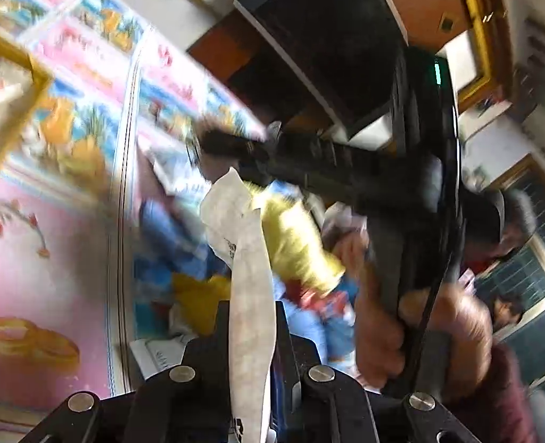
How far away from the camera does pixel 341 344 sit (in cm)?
30.1

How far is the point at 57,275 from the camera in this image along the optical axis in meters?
0.15

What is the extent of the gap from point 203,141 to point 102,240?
0.306 ft

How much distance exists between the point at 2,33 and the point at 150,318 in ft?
0.99

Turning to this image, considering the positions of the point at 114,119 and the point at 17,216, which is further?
the point at 114,119

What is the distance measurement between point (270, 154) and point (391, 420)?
118 mm

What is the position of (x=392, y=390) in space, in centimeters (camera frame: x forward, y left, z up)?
(16.7, -7.3, -9.9)

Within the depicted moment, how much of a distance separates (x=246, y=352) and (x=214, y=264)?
180mm

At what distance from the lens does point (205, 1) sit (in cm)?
133.4

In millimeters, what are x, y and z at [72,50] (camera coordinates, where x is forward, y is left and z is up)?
(284, 222, 199)

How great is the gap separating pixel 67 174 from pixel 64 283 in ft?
0.28

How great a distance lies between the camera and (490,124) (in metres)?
2.66

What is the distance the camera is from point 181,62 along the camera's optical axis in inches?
21.11

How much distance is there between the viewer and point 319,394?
0.07m

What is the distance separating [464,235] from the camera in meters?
0.14

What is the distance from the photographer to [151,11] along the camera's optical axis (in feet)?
4.14

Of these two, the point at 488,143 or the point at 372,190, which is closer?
the point at 372,190

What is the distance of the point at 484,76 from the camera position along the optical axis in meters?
2.12

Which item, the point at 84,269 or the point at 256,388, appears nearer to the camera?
the point at 256,388

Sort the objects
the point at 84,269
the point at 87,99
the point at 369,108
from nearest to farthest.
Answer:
1. the point at 84,269
2. the point at 87,99
3. the point at 369,108

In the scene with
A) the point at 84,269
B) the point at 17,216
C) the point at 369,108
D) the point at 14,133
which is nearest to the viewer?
the point at 14,133

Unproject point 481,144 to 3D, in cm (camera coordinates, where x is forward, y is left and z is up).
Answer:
(273.0, -209.0, 77.7)
